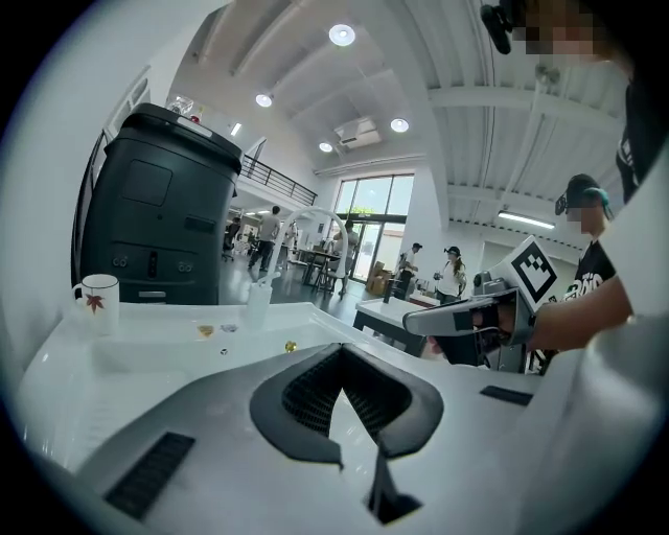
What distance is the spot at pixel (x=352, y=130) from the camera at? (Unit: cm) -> 402.0 cm
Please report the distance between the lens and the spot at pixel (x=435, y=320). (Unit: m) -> 0.153 m
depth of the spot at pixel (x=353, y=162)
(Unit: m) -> 5.262 m
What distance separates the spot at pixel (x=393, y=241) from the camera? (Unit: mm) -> 5101 mm
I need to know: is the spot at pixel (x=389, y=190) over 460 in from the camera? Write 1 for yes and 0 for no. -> 0
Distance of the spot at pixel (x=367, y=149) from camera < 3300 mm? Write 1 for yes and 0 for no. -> 0
